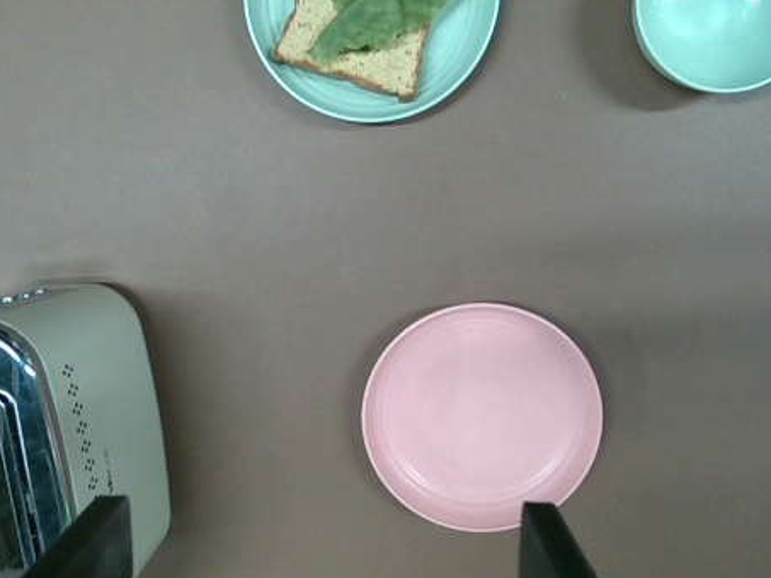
<question>How far must the jaws travel forward to reach the level of the pale pink plate at x=482, y=413?</question>
<answer>396mm</answer>
<question>left or right for the pale pink plate at x=482, y=413</question>
<answer>right</answer>
